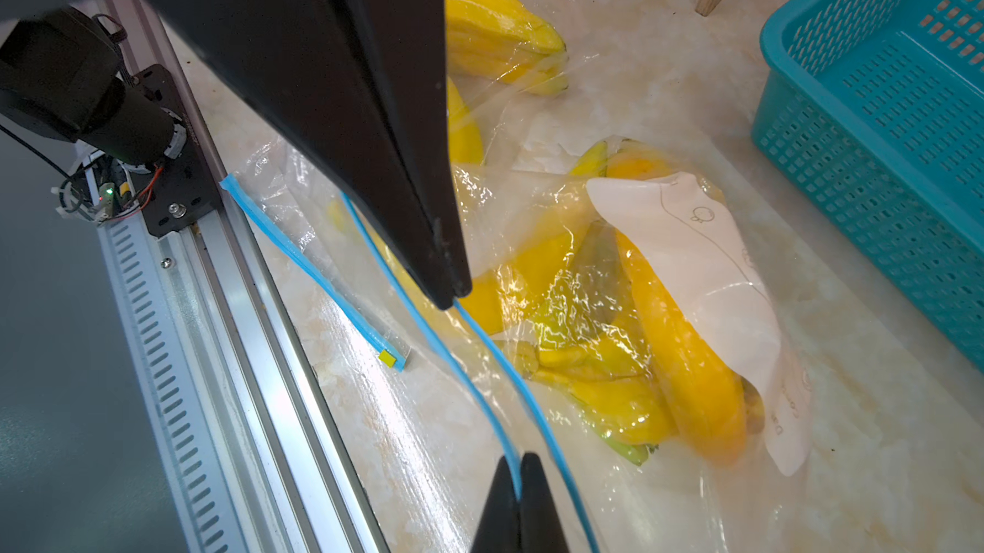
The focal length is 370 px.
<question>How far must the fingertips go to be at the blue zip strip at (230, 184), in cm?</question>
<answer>41.9 cm.</answer>
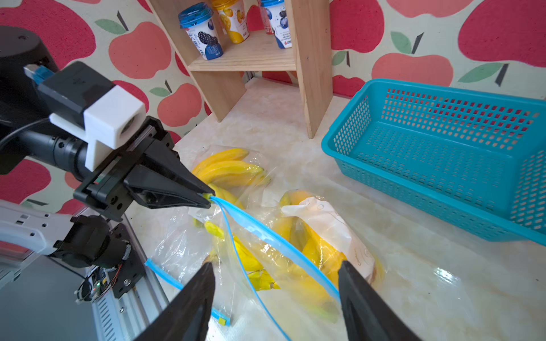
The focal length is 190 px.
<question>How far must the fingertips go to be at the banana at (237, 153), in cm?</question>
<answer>44.0 cm.</answer>
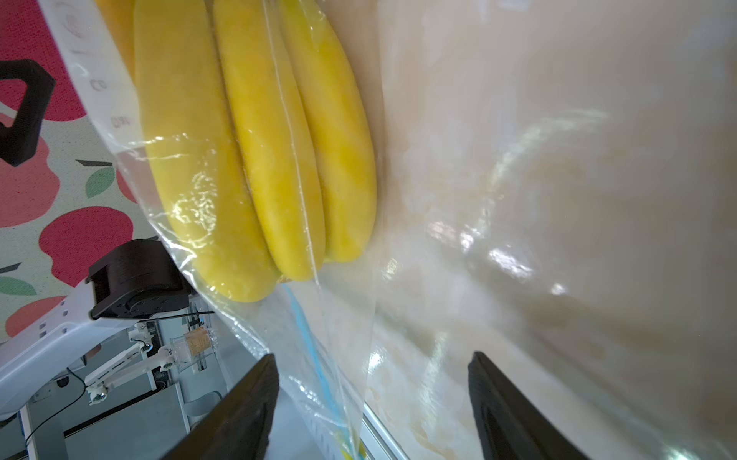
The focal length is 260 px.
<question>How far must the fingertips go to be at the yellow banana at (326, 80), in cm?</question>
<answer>11.3 cm.</answer>
